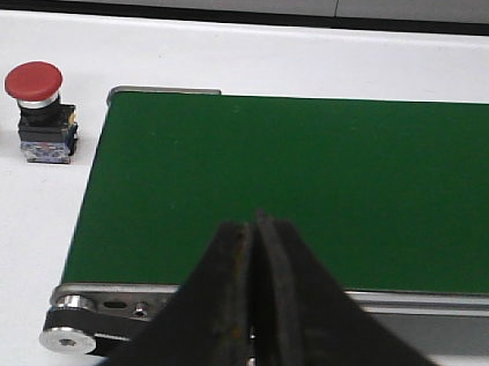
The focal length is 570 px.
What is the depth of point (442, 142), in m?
0.380
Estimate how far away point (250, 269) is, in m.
0.101
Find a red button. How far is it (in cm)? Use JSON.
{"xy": [35, 81], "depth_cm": 39.8}
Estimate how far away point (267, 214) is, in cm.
33.4
